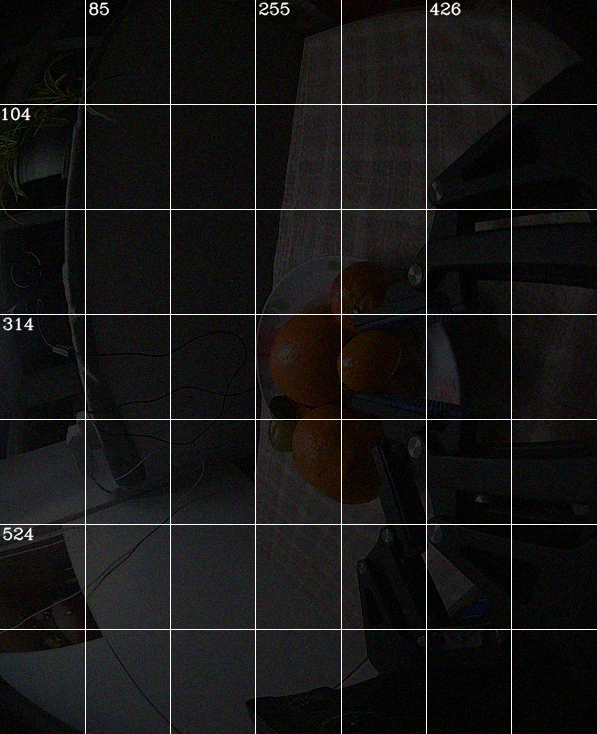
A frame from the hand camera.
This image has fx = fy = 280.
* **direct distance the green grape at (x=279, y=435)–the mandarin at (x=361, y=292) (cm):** 13.7
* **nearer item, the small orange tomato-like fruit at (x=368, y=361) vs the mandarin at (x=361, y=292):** small orange tomato-like fruit
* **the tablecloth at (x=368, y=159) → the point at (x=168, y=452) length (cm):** 65.2
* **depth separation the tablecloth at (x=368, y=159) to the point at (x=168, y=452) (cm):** 43.3
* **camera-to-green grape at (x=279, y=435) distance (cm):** 22.4
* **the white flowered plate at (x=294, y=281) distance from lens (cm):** 20.5
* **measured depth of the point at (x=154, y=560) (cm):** 43.8
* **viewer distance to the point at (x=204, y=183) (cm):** 41.4
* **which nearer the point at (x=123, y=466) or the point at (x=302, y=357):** point at (x=302, y=357)
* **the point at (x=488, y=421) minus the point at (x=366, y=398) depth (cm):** 3.9
